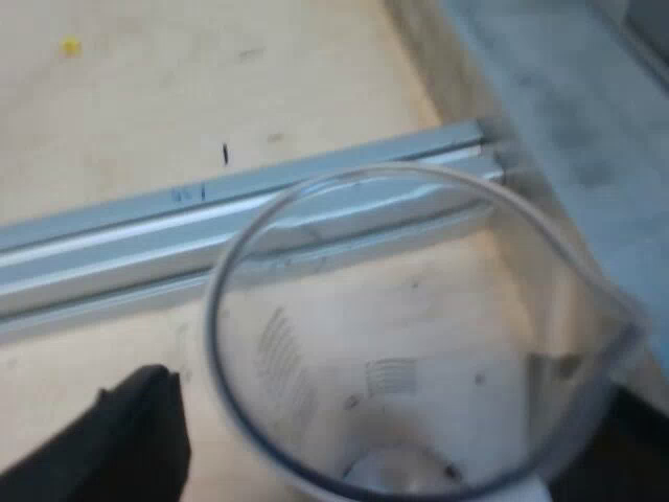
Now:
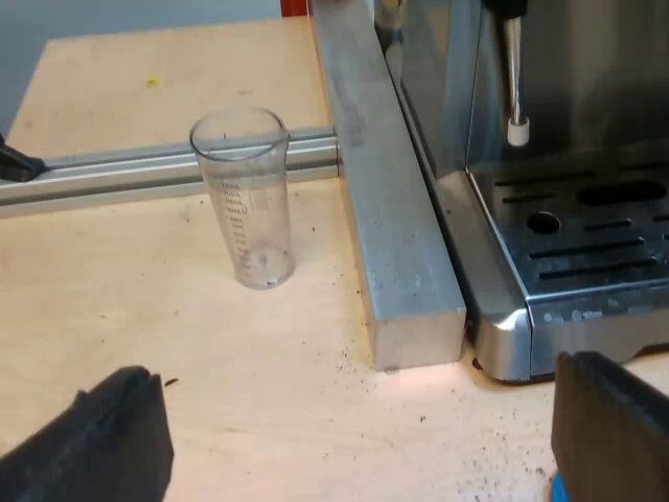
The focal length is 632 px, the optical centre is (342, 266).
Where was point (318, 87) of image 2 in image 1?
[390, 27]
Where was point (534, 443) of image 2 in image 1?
out of view
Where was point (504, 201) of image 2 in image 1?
out of view
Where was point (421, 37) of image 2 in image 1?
out of view
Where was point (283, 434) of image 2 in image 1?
out of view
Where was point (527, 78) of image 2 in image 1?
out of view
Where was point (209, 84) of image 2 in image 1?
[180, 38]
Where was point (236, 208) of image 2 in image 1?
out of view
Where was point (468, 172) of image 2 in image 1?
out of view
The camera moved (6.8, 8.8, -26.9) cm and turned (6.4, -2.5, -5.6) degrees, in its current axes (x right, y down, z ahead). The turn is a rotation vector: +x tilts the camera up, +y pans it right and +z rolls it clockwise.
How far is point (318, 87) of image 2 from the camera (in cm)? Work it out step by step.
Match in image 1: (390, 27)
Lens distortion: small
Corrected for the turn = (390, 27) rotated by (-6.4, 2.5, 5.6) degrees = (435, 111)
Shift in x = 435 - 318 = 117 px
Pixels from centre = 435 - 342 = 93 px
Depth = (focal length × move right - pixels from centre × move ahead) / shift = (632 × 6.8 - 93 × (-26.9)) / 117 = (4297.6 - (-2501.7)) / 117 = 6799.3 / 117 = 58.1 cm
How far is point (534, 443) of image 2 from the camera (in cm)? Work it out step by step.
Match in image 1: out of view, so can't triangulate
Depth ≈ 34.2 cm
